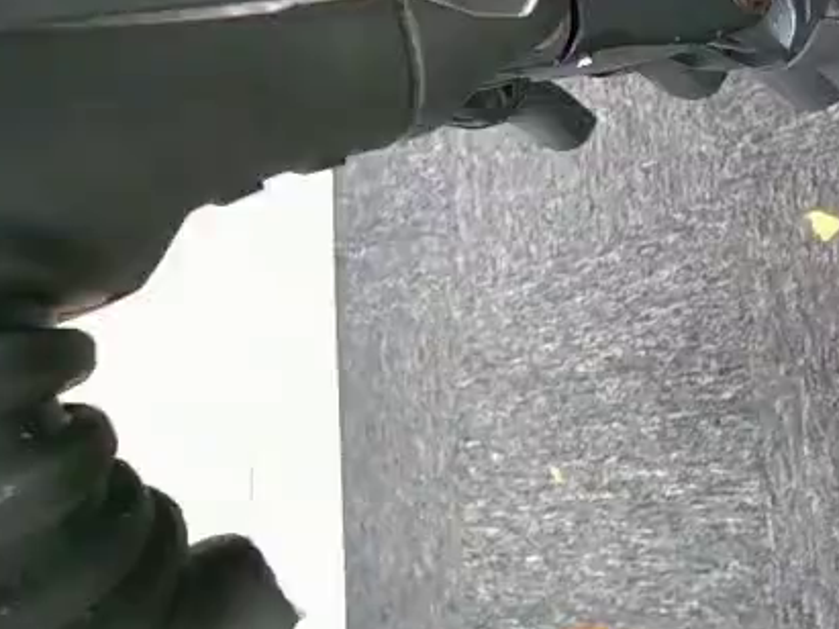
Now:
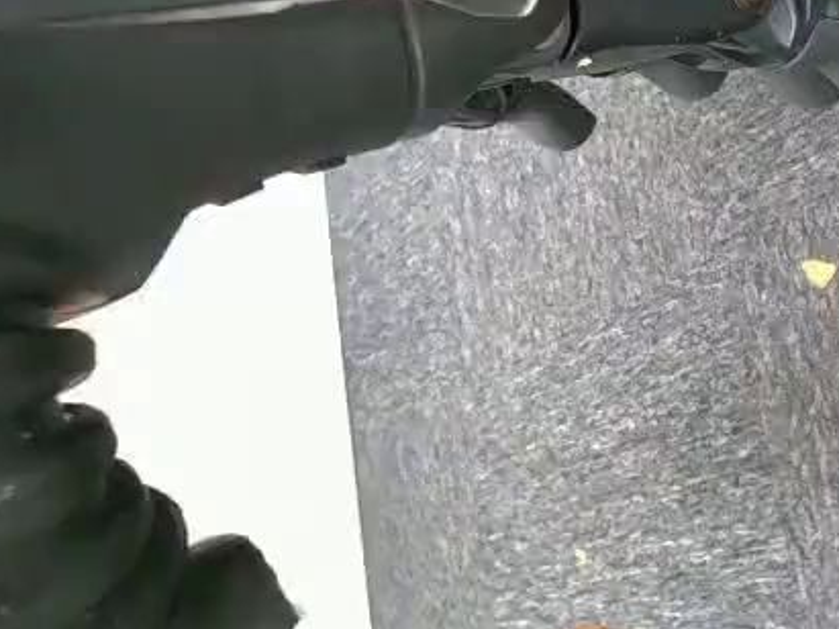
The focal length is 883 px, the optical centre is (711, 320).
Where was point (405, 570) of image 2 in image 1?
[379, 465]
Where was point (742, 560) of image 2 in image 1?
[713, 498]
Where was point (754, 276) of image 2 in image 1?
[758, 220]
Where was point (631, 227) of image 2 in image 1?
[639, 154]
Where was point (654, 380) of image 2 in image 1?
[645, 311]
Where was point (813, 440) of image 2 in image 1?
[798, 390]
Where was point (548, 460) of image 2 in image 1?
[531, 377]
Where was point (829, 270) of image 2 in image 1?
[835, 224]
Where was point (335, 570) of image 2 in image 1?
[310, 457]
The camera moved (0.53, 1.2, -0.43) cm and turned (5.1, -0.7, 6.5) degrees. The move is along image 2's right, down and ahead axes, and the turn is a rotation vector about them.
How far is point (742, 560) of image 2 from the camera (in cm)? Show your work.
Same point in image 1: (713, 498)
Lens distortion: small
Without the rotation = (713, 498) rotated by (-5.1, 0.7, -6.5) degrees = (749, 579)
Parallax in y = 579 - 560 = 19 px
Pixels from centre = 579 - 320 = 259 px
Depth = (focal length · move down - pixels from centre · move ahead) / parallax = (883 · 1.2 - 259 · (-0.43)) / 19 = (1059.6 - (-111.37)) / 19 = 1170.97 / 19 = 61.6 cm
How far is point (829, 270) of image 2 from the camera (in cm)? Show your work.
Same point in image 1: (835, 224)
Lens distortion: small
Without the rotation = (835, 224) rotated by (-5.1, 0.7, -6.5) degrees = (838, 289)
Parallax in y = 289 - 270 = 19 px
Pixels from centre = 289 - 320 = -31 px
Depth = (focal length · move down - pixels from centre · move ahead) / parallax = (883 · 1.2 - (-31) · (-0.43)) / 19 = (1059.6 - 13.33) / 19 = 1046.27 / 19 = 55.1 cm
